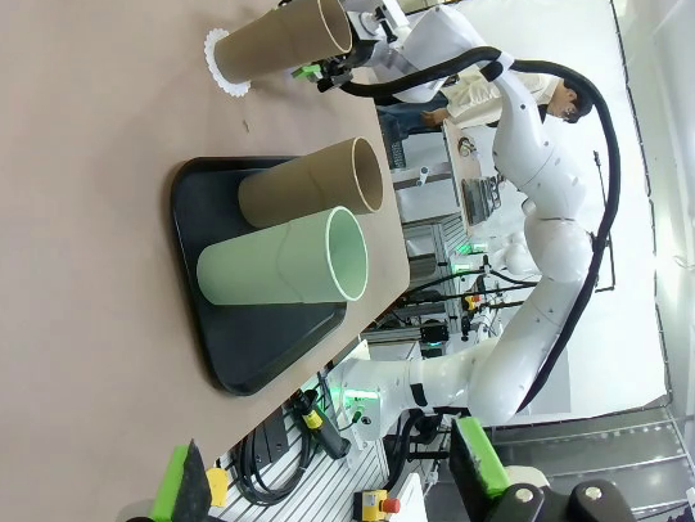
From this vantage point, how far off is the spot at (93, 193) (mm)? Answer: 347 mm.
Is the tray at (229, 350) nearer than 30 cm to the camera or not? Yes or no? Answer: No.
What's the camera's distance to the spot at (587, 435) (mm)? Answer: 3445 mm.
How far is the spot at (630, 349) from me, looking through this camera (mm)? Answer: 2846 mm.
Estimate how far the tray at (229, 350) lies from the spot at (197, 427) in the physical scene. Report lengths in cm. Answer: 9 cm.
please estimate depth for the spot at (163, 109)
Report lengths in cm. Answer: 43 cm.
